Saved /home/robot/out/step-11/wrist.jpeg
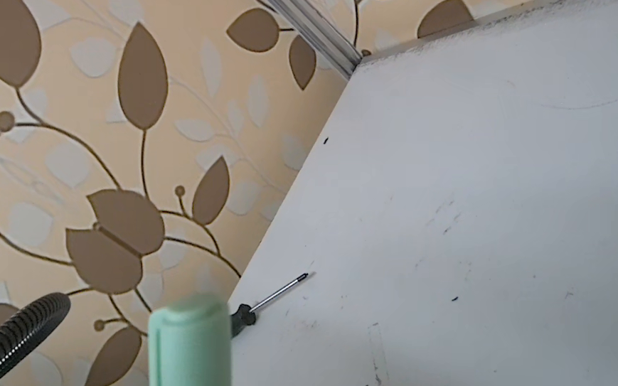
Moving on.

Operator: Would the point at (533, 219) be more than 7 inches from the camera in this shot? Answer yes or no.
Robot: Yes.
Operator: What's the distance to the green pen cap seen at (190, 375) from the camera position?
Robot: Roughly 3.1 inches.
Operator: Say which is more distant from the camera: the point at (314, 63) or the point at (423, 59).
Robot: The point at (314, 63).
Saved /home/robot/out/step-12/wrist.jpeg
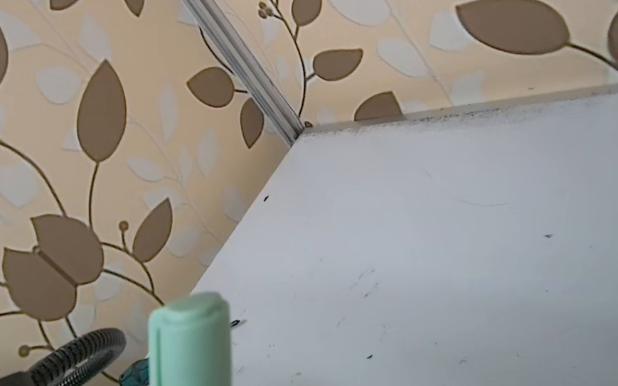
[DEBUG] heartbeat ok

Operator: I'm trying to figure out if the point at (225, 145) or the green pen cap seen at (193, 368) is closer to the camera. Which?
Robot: The green pen cap seen at (193, 368).
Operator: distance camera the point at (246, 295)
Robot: Roughly 26.2 inches.
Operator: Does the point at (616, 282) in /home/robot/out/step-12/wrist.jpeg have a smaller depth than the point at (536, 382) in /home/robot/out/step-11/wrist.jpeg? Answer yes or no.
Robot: No.
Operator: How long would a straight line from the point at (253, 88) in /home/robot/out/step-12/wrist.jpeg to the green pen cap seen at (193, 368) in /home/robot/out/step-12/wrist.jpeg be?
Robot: Roughly 33.8 inches.
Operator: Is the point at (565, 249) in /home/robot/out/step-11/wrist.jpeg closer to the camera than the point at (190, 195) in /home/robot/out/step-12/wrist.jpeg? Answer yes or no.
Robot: Yes.
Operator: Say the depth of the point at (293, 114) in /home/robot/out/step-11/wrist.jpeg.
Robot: Roughly 34.2 inches.
